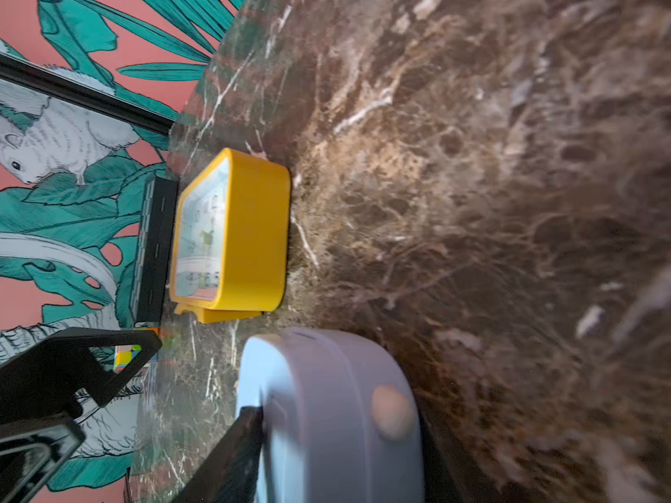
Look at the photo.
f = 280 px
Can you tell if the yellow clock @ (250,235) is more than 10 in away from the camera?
No
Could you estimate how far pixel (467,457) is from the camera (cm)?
7 cm
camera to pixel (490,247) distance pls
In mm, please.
93 mm
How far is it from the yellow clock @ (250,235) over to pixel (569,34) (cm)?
16 cm
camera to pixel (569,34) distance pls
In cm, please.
8 cm
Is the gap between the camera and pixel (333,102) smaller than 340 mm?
Yes
